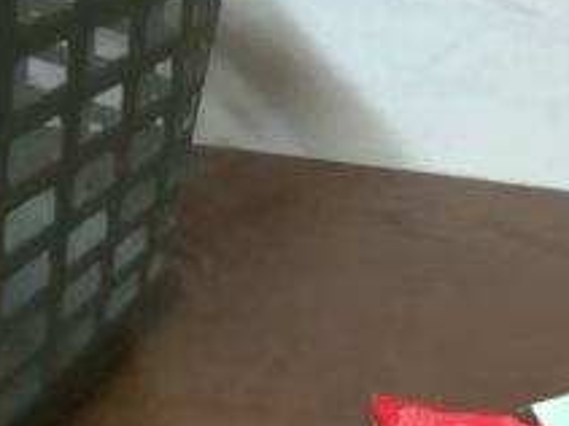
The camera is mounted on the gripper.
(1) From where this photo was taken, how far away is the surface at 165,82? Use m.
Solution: 0.317m from the camera.
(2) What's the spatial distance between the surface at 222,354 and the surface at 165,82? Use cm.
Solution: It's about 15.0cm.
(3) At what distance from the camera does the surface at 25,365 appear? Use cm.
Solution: Somewhere near 29.1cm.
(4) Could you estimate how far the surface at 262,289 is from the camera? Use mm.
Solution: Somewhere near 471mm.
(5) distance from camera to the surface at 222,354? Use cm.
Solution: It's about 41.4cm away.
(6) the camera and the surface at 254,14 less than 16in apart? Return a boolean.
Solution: False
